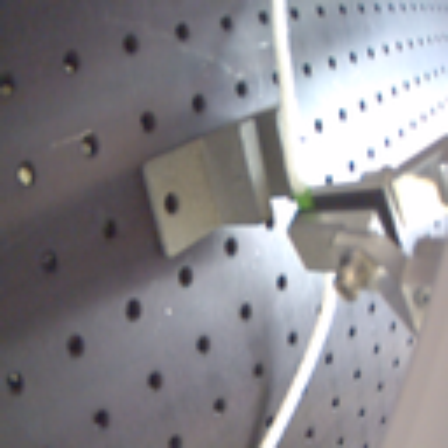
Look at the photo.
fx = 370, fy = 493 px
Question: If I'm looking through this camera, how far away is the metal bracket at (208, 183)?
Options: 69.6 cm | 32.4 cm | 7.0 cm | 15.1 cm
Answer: 15.1 cm

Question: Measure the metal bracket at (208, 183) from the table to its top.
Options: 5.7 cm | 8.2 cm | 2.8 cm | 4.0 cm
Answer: 2.8 cm

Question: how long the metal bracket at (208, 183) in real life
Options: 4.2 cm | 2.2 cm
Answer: 4.2 cm

